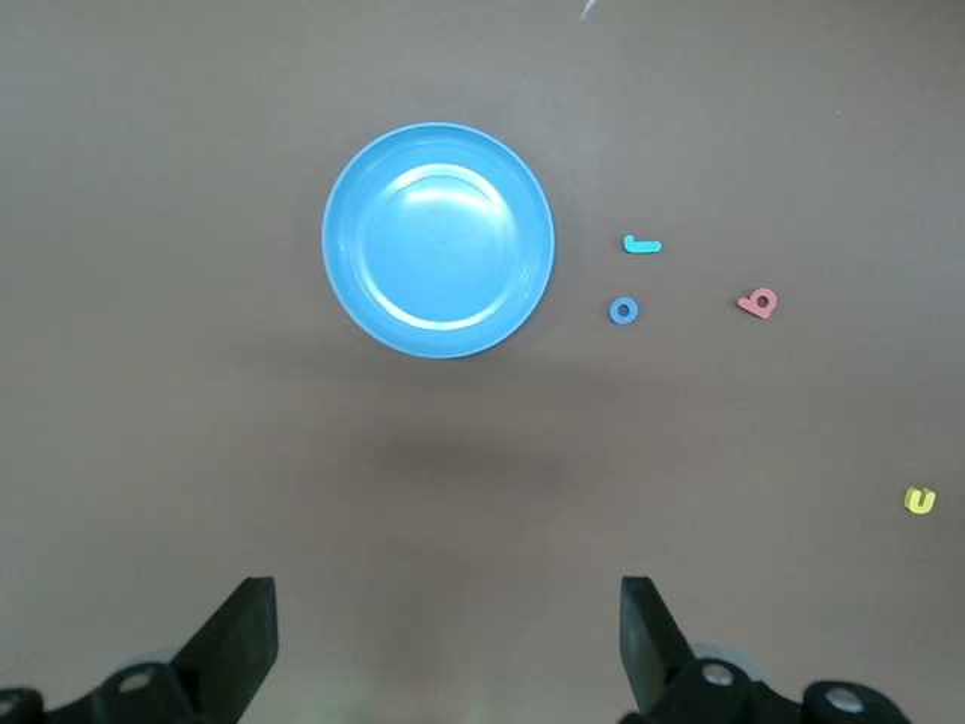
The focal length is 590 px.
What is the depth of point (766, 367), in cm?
54.6
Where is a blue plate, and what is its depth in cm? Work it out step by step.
Position in the image: (438, 225)
Edges: (386, 136), (491, 345)
Apparent span = √((491 − 386)² + (345 − 136)²) = 234 px
Real span ≈ 19.6 cm
Depth = focal length × real span ÷ apparent span = 590 × 19.6 ÷ 234 = 49.4 cm
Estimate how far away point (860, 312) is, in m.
0.54
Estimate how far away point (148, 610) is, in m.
0.60
